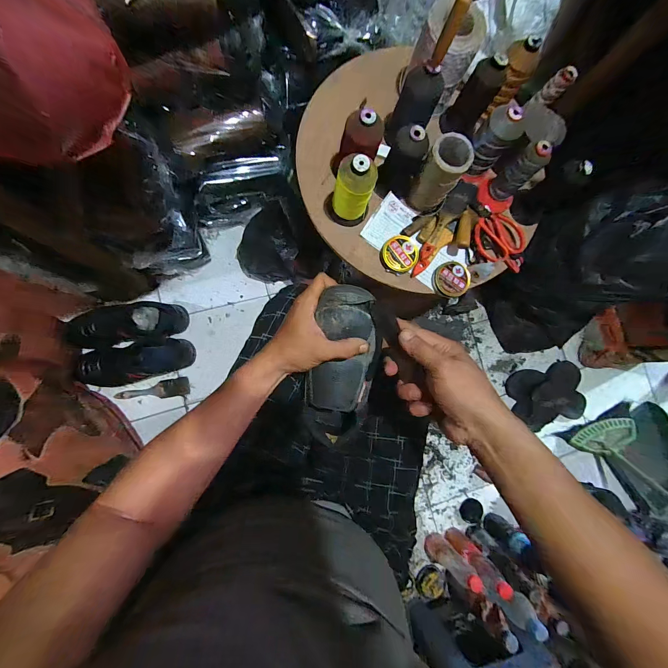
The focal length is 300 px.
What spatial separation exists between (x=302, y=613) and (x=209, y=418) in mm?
206

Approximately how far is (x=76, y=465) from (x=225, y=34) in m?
0.885

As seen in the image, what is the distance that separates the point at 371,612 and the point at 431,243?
55.9 cm

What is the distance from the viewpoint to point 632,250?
58.8 cm

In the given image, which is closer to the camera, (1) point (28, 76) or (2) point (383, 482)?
(1) point (28, 76)

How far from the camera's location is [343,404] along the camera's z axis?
399 millimetres

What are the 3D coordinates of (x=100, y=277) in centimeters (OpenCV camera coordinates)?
(-58.3, -14.0, 74.0)

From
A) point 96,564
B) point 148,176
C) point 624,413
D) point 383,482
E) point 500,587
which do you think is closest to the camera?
point 96,564

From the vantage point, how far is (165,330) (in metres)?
0.837

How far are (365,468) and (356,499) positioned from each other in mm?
44

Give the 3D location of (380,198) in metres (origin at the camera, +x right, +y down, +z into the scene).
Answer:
(0.094, -0.276, 0.604)

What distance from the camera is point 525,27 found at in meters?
0.555

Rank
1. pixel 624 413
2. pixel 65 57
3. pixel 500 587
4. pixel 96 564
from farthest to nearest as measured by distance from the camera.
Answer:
pixel 624 413 → pixel 500 587 → pixel 65 57 → pixel 96 564

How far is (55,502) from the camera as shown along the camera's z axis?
53.0 cm

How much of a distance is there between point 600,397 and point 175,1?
4.854 ft

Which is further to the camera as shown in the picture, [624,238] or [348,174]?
[624,238]

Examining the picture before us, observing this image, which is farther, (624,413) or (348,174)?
(624,413)

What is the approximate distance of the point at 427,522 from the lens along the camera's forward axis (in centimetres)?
89.7

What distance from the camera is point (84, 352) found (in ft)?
2.450

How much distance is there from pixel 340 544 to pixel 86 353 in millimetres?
773

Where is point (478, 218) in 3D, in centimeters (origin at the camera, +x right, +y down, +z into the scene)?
(29.8, -23.7, 61.1)

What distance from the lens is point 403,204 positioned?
604mm

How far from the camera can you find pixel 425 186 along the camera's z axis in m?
0.571
